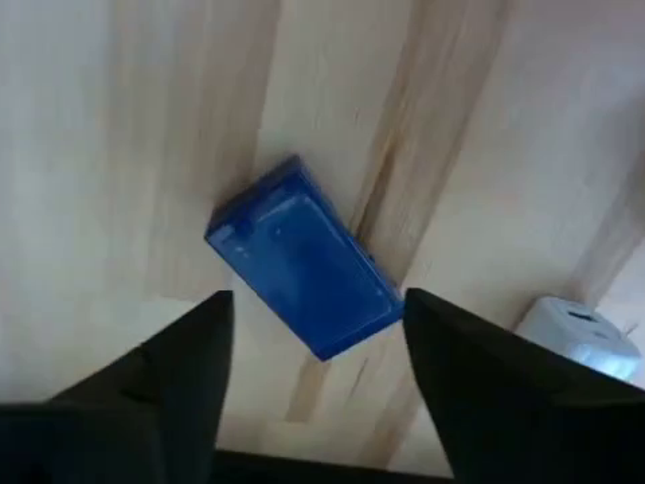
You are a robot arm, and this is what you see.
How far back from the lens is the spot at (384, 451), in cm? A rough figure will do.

21 centimeters

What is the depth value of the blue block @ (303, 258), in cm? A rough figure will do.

13 centimeters

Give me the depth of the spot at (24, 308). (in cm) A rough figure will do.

16 centimeters

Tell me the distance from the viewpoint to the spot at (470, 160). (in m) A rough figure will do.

0.14 meters

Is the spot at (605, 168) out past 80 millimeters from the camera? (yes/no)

yes

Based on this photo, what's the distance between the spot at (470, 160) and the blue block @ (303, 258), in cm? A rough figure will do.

6 centimeters

